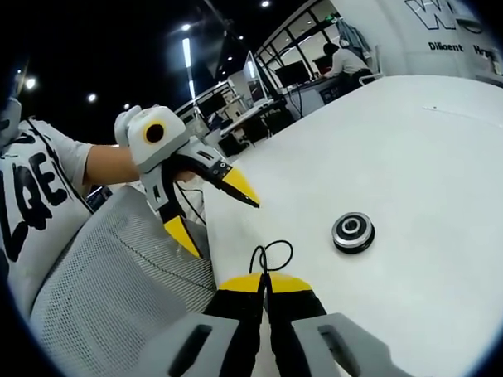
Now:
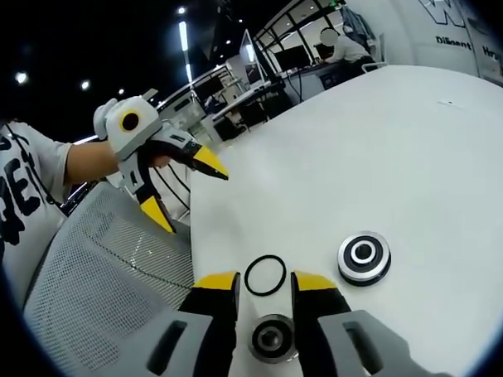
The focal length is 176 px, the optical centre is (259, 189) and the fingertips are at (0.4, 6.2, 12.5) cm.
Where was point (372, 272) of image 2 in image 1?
[358, 239]
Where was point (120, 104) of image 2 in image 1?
[144, 113]
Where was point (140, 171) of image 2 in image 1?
[164, 186]
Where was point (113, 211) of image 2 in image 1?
[135, 214]
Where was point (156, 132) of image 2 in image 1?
[182, 146]
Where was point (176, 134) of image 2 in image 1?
[203, 150]
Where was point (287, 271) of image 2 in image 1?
[293, 250]
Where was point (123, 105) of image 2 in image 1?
[148, 115]
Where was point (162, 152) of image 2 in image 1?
[188, 168]
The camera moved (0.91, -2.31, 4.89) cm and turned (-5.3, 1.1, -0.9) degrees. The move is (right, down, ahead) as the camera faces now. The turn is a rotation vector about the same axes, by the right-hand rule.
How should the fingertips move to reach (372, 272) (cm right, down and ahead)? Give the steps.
Match in image 1: (358, 239)
Lens distortion: too large to triangulate
Estimated depth ≈ 9.3 cm
Right of the camera ≈ 7.8 cm
Down from the camera ≈ 5.7 cm
Offset = (right, down, depth) − fingertips = (7.8, 5.7, 9.3) − (0.4, 6.2, 12.5) = (7.4, -0.5, -3.2) cm
Between the fingers? no
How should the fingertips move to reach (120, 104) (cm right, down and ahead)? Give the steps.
Match in image 1: (144, 113)
Lens distortion: too large to triangulate
Estimated depth ≈ 14.7 cm
Right of the camera ≈ -17.4 cm
Down from the camera ≈ -10.6 cm
Offset = (right, down, depth) − fingertips = (-17.4, -10.6, 14.7) − (0.4, 6.2, 12.5) = (-17.8, -16.8, 2.2) cm
Between the fingers? no
